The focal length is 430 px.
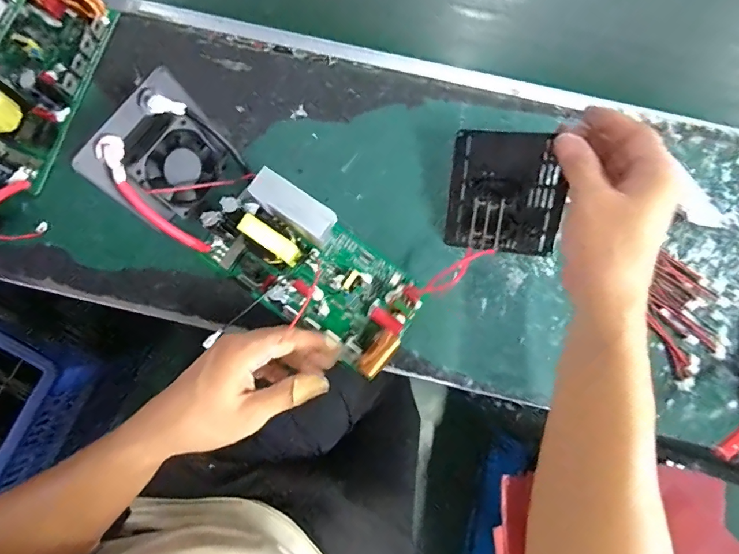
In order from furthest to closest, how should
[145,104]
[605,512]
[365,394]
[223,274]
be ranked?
[365,394]
[223,274]
[145,104]
[605,512]

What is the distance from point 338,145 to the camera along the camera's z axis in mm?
398

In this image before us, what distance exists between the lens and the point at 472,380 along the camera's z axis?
15.06 inches

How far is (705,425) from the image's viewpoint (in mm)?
388

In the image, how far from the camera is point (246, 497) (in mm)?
433

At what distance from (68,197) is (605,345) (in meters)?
0.447

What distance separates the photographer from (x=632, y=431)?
10.52 inches

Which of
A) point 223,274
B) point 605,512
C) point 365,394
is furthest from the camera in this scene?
point 365,394

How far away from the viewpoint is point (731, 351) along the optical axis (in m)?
0.402

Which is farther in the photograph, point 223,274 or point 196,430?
point 223,274

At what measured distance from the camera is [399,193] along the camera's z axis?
1.305 ft

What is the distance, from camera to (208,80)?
400mm

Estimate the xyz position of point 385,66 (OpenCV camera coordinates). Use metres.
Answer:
(0.014, -0.201, 0.416)

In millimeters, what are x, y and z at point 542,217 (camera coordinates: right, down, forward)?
(138, -48, 360)

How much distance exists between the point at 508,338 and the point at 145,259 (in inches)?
13.03

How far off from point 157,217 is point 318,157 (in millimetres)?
150

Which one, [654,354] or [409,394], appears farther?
[409,394]

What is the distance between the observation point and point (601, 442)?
283 mm

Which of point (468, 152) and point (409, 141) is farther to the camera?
point (409, 141)

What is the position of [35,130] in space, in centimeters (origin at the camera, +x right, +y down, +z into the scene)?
(-30.3, -13.3, 37.4)

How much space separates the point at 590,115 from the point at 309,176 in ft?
0.746

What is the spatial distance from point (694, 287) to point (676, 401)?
100mm

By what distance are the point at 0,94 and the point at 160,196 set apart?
16.7 cm
